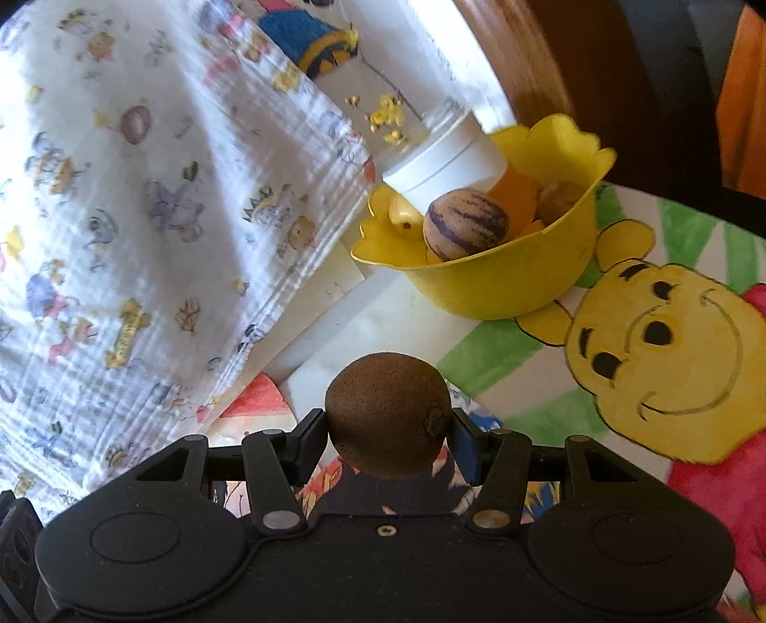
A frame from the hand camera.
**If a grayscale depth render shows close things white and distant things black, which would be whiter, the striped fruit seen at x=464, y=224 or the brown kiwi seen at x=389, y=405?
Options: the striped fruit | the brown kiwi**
the brown kiwi

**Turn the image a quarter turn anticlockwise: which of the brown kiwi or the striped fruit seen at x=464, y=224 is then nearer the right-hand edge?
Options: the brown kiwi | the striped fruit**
the brown kiwi

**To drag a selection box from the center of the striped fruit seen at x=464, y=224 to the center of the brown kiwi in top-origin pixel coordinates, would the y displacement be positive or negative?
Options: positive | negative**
positive

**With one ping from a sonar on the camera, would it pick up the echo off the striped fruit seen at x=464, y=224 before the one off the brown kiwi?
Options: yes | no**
no

